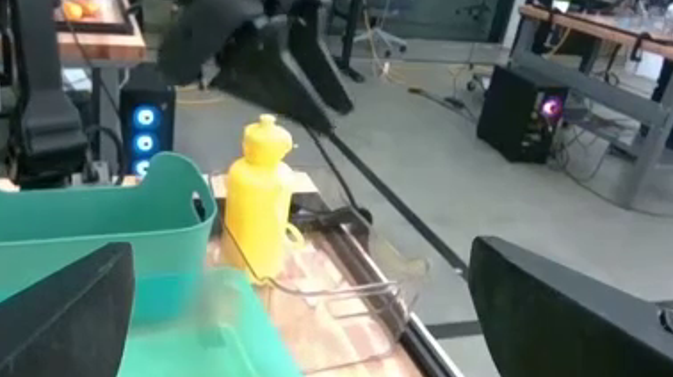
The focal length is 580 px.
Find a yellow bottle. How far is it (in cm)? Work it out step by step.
Location: (257, 203)
Opposite edges: (227, 195), (289, 200)
Size in pixels = sqrt((289 - 227)^2 + (200 - 195)^2) = 62 px
Actual size ≈ 6.7 cm
Depth = focal length * actual size / size in pixels = 580 * 6.7 / 62 = 62.7 cm
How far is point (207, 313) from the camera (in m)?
0.612
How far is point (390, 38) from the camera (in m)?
5.313
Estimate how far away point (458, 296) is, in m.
2.207
